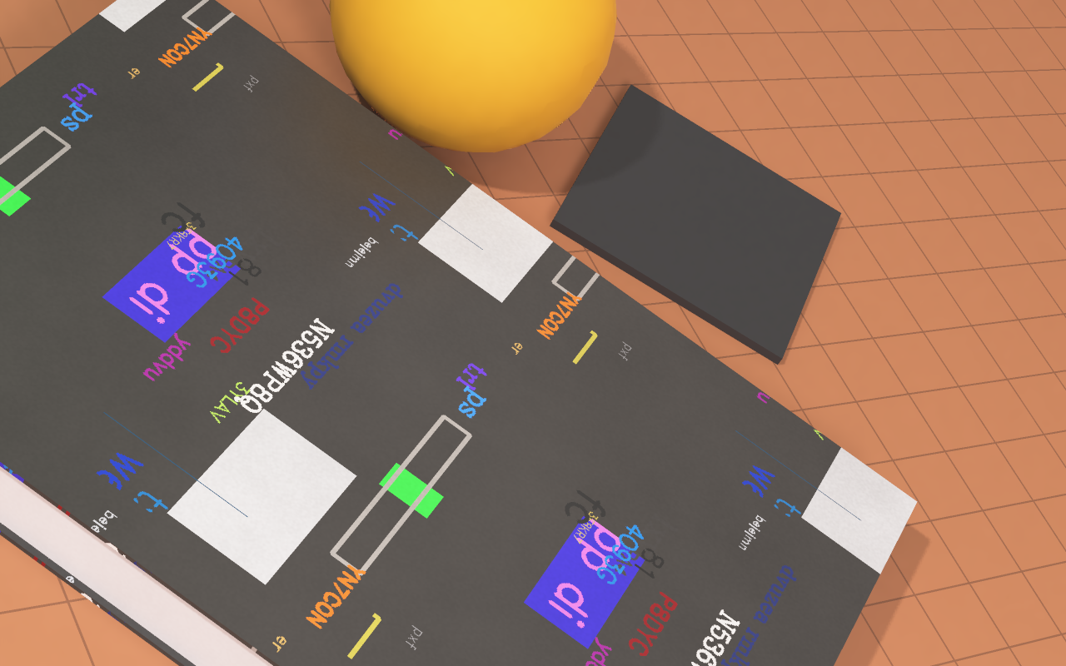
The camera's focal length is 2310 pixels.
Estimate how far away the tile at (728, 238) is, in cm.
55.5
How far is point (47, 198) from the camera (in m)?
0.452
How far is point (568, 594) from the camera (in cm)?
44.2
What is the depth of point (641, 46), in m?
0.599
